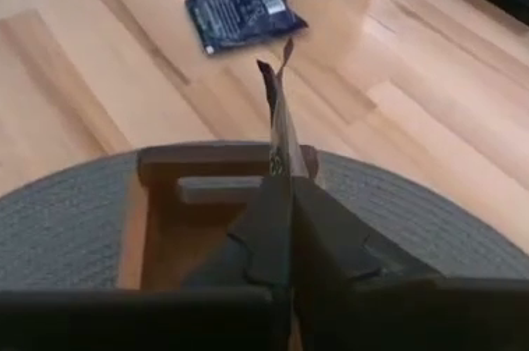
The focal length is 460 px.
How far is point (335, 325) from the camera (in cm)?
6.7
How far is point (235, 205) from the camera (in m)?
0.197
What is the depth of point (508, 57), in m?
0.315
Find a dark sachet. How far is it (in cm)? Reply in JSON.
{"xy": [242, 17], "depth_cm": 31.4}
